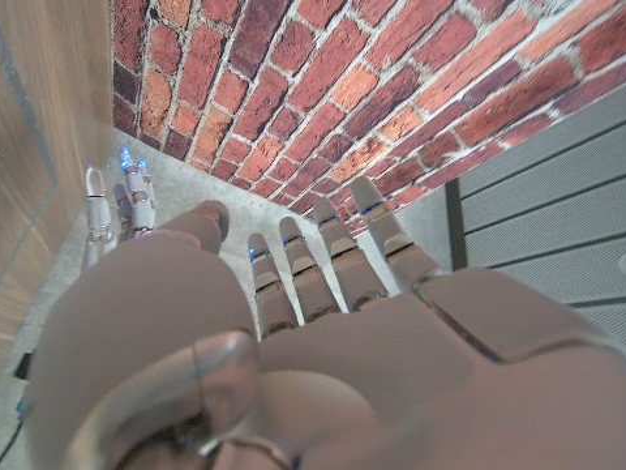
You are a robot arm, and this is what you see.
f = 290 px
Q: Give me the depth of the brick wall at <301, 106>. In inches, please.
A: Roughly 25.0 in from the viewpoint.
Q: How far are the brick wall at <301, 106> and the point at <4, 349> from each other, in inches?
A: roughly 30.4 in
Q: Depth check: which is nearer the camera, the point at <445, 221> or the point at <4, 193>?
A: Closer: the point at <4, 193>
